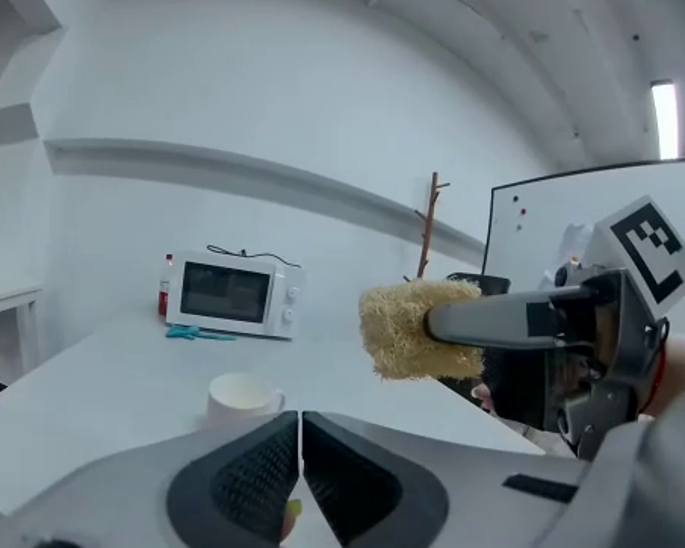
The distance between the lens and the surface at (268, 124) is 97 centimeters.
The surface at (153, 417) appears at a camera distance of 22 centimeters.
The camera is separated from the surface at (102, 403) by 19 centimeters.
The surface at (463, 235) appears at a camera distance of 159 centimeters.
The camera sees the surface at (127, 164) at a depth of 80 centimeters.
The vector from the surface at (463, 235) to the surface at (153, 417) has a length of 184 centimeters.
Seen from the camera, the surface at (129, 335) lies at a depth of 43 centimeters.
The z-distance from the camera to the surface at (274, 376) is 47 centimeters.
